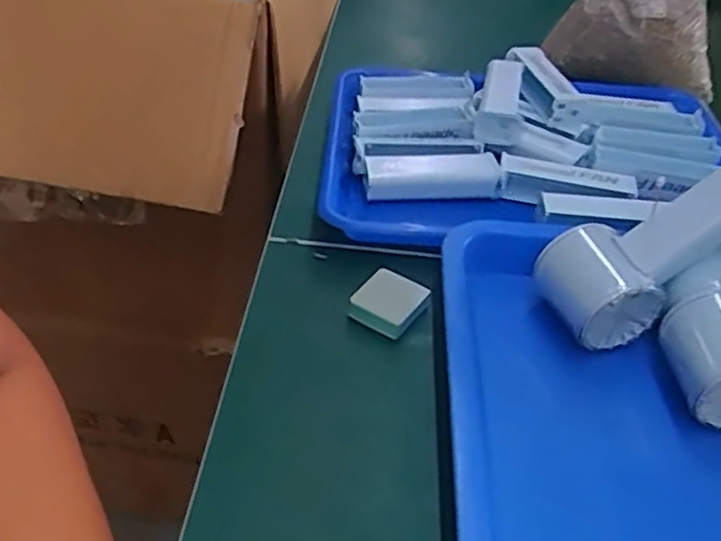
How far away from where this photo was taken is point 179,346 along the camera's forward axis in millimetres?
837

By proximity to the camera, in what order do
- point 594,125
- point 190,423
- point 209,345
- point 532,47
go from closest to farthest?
point 594,125, point 532,47, point 209,345, point 190,423

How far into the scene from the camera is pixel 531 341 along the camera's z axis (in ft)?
1.47

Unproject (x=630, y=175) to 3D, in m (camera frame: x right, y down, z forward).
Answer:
(0.207, -0.073, 0.539)

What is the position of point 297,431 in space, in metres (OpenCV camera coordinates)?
(-0.035, 0.088, 0.383)

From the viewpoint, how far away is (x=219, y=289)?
2.520ft

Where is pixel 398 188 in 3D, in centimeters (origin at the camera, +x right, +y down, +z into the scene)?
(2.9, -6.2, 52.8)

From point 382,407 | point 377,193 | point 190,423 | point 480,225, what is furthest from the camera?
point 190,423

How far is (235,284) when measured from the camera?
75.4 cm

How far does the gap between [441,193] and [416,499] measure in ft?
0.83

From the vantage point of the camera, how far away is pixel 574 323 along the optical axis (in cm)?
44.0

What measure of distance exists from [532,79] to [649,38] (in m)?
0.14

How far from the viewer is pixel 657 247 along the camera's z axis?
0.41 meters

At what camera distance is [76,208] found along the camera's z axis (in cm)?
57.3

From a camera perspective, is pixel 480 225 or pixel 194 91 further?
pixel 194 91

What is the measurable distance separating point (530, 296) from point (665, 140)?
8.76 inches

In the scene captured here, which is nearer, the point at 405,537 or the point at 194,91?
the point at 405,537

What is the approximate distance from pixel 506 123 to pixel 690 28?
258 millimetres

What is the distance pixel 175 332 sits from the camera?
2.707 ft

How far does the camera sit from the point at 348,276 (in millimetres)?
480

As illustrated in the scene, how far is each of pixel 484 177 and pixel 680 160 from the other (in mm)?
164

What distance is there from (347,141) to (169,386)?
46.5 cm

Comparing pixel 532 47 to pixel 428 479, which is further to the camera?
pixel 532 47
